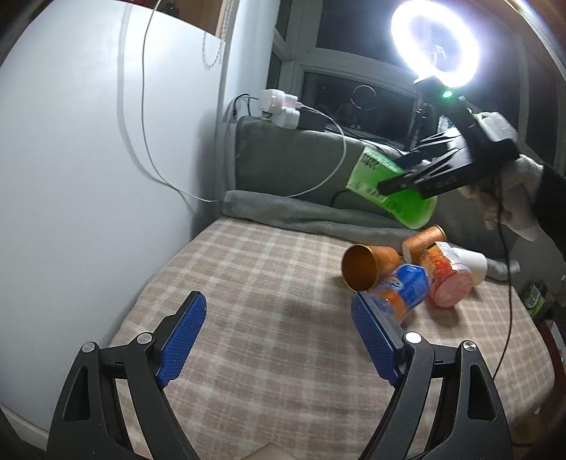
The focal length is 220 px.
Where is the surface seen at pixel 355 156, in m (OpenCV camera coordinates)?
(0.151, -0.156, 0.394)

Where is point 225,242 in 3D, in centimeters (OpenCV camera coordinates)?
(-9.4, 1.1, 37.2)

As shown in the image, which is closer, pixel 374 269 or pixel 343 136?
pixel 374 269

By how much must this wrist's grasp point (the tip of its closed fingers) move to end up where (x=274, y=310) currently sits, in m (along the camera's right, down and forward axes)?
(-0.006, 0.058, 0.131)

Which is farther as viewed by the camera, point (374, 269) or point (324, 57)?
point (324, 57)

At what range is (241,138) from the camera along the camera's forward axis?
0.425 m

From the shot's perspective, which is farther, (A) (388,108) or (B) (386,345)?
(A) (388,108)

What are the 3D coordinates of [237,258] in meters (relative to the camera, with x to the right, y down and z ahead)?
(-0.066, 0.037, 0.339)

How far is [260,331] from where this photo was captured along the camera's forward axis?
0.230 meters

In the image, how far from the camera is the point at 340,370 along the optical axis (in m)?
0.195

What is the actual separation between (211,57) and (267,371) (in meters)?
0.512

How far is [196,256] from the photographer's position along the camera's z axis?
1.082 feet

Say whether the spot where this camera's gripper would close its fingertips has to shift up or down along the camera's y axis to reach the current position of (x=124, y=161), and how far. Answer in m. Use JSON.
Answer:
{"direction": "up", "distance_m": 0.132}

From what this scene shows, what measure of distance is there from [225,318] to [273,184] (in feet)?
1.016

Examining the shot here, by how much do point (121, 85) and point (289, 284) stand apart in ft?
1.154

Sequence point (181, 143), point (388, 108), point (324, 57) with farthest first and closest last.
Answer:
1. point (388, 108)
2. point (324, 57)
3. point (181, 143)

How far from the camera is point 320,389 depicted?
6.88 inches

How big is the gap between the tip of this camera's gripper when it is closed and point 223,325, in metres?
0.137

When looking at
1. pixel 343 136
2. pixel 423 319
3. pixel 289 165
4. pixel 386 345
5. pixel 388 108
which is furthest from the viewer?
pixel 388 108

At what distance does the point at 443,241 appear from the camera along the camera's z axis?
1.062 ft

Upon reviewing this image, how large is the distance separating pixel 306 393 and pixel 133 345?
0.175 meters

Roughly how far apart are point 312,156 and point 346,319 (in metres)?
0.309

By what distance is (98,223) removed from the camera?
199 mm

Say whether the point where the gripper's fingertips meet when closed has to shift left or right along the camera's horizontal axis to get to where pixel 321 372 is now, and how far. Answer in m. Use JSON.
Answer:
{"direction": "right", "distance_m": 0.045}

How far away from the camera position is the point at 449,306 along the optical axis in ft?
0.904

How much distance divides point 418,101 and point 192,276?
1308 mm

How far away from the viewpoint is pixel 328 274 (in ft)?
1.100
